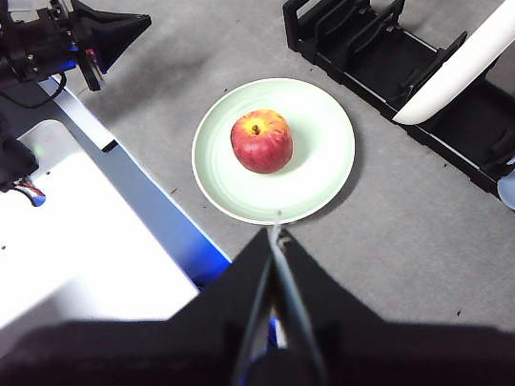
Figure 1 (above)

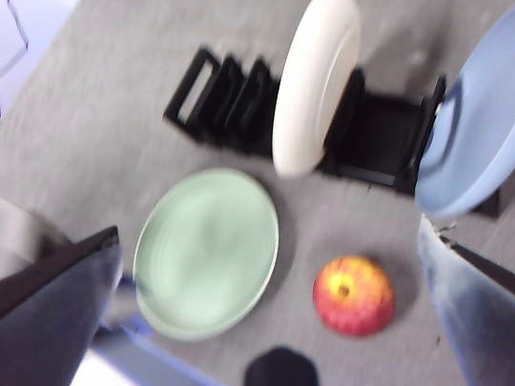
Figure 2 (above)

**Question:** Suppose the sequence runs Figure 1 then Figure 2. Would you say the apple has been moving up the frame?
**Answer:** no

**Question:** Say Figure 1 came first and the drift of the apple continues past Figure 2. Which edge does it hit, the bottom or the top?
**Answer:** the bottom

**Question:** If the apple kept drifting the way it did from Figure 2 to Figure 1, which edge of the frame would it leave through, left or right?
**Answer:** left

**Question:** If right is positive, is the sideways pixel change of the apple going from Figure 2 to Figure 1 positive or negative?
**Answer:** negative

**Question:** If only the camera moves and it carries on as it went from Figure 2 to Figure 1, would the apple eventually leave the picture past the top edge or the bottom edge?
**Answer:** the top edge

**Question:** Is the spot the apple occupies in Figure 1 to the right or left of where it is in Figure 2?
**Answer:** left

